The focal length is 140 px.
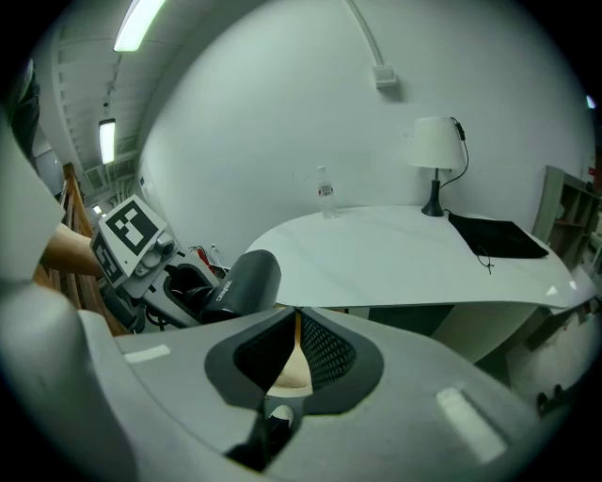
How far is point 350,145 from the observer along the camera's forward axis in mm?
564

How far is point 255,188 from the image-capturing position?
2.963 ft

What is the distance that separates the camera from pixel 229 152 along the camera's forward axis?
2.761ft

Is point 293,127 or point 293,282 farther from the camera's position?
point 293,127

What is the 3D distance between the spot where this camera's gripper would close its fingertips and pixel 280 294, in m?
0.22

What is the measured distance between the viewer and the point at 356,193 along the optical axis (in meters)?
0.67

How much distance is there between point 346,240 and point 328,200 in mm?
230

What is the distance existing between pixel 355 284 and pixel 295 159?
679mm

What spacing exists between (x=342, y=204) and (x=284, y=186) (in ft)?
1.15

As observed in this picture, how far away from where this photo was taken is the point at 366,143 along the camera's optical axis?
531 mm

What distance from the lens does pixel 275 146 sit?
2.318ft

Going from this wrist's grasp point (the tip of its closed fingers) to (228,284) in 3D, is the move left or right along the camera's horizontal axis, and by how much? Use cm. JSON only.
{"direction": "left", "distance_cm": 7.2}

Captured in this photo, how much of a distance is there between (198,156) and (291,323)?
1446mm

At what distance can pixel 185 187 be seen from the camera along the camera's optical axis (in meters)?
1.26

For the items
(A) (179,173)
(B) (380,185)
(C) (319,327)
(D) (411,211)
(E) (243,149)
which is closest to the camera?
(C) (319,327)

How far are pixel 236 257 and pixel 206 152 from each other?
1.03 m

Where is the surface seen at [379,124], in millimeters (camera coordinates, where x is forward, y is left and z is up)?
(465, -342, 487)

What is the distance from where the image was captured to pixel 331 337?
66mm

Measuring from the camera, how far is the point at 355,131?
1.716ft

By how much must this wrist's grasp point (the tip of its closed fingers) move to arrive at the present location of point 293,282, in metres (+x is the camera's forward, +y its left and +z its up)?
(0.233, 0.008, -0.054)

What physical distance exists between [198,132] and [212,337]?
55.70 inches

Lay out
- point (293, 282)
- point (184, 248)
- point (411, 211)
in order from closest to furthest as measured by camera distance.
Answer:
point (293, 282) < point (411, 211) < point (184, 248)

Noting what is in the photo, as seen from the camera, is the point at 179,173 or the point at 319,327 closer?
the point at 319,327

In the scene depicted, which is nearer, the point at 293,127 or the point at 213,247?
the point at 293,127

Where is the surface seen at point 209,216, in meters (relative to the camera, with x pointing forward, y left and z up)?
(1.294, 0.904, 0.231)

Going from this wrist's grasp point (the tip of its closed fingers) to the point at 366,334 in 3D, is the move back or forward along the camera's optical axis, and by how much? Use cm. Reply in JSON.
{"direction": "back", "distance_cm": 4.6}

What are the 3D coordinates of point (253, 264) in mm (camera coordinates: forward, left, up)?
(179, 59, -32)
